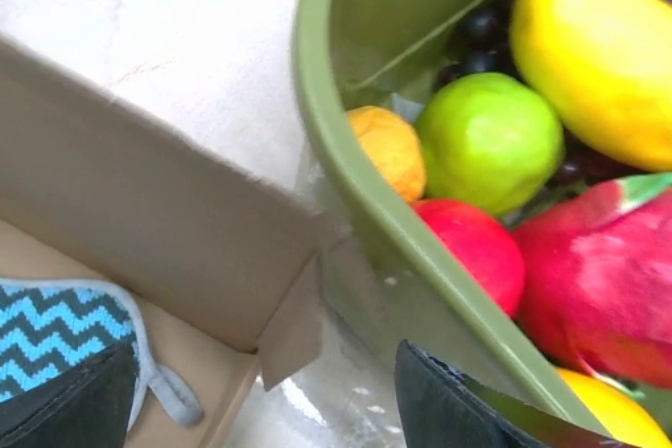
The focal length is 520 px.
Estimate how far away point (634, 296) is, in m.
0.21
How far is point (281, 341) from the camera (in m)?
0.21
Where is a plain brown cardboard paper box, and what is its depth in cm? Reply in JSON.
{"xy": [56, 183], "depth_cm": 19.4}
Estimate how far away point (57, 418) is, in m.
0.09
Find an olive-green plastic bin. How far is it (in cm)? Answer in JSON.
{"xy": [372, 24], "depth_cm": 21.7}
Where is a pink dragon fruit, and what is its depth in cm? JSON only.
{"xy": [598, 308], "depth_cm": 21.5}
